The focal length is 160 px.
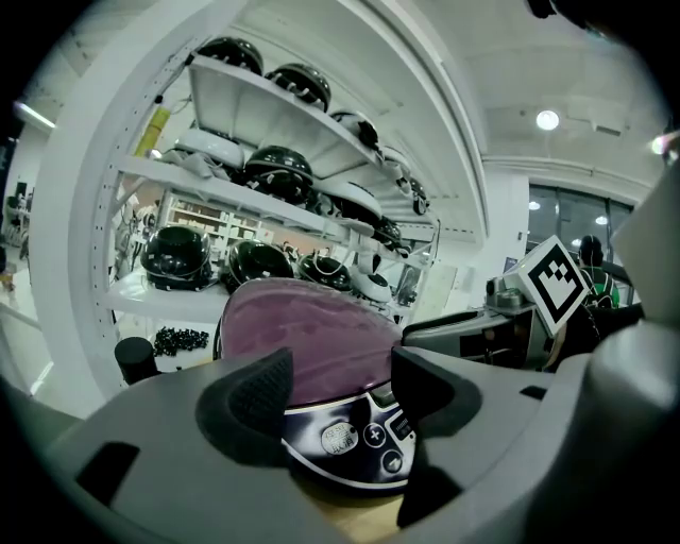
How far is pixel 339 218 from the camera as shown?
0.684 metres

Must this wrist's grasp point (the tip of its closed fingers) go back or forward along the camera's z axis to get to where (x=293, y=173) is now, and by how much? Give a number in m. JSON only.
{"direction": "forward", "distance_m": 0.388}

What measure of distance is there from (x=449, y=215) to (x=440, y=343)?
4032mm

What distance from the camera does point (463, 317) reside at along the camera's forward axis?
6.45 inches

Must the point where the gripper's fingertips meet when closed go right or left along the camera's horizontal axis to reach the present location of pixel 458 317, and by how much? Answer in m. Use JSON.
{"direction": "right", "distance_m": 0.135}

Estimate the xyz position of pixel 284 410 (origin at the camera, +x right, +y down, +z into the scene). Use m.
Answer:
(-0.031, 0.077, 0.068)

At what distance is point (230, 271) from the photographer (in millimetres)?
637

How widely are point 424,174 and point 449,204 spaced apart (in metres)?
0.879

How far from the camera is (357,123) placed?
22.86 inches

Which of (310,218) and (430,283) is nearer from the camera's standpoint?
(310,218)

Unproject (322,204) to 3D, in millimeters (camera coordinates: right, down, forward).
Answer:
(-91, -307, 724)

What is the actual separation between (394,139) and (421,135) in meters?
0.547

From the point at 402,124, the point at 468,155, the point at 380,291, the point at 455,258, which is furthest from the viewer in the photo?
the point at 455,258

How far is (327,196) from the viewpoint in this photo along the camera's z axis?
708 mm

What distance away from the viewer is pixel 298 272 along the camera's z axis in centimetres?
94.4

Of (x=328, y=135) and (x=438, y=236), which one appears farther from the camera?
(x=438, y=236)

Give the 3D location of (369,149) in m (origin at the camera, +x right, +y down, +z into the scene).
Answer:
(0.133, -0.586, 0.669)

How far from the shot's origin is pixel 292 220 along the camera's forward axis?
576mm

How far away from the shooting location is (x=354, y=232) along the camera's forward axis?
2.327ft

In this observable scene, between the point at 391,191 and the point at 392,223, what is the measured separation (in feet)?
0.900

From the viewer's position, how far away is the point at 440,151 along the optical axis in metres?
1.269

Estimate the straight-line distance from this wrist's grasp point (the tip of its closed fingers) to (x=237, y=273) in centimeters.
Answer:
66.5

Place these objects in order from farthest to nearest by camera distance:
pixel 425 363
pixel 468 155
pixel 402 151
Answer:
1. pixel 402 151
2. pixel 468 155
3. pixel 425 363

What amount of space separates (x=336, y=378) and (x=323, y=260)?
0.833m

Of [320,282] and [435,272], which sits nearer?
[320,282]

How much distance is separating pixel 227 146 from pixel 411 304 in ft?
5.553

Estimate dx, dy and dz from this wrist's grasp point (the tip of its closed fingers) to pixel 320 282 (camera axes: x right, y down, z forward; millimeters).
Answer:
(-124, 14, 747)
